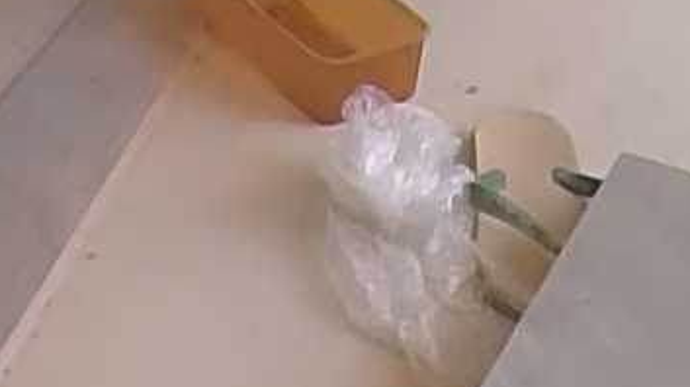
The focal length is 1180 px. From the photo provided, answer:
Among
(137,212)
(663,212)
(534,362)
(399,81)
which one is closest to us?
(534,362)

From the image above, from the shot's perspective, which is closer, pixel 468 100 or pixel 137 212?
pixel 137 212

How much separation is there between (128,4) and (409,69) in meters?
0.33

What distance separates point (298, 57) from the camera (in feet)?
3.35

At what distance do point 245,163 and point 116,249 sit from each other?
0.12 metres

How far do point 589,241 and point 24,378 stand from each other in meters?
0.37

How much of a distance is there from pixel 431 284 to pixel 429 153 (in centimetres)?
11.0

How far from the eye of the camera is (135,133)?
0.97m

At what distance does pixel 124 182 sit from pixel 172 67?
0.20 meters

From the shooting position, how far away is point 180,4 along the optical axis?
1.14 meters

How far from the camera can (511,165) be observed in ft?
3.02

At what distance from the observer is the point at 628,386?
62.9 cm

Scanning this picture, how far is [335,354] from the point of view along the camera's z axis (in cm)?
77.2

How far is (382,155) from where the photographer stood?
85.7cm

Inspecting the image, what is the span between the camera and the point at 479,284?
0.81m

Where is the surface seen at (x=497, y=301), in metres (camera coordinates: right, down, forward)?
(0.102, 0.072, 0.785)

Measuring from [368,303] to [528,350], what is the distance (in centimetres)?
16.9

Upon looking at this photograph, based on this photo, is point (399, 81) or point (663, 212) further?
point (399, 81)

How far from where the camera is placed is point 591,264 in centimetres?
70.8

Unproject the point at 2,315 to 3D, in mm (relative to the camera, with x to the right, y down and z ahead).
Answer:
(-224, 80, 787)

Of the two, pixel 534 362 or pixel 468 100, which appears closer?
pixel 534 362

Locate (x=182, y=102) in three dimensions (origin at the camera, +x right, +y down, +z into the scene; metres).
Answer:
(-0.138, -0.078, 1.025)

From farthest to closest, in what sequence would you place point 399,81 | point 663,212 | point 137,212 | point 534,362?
point 399,81, point 137,212, point 663,212, point 534,362
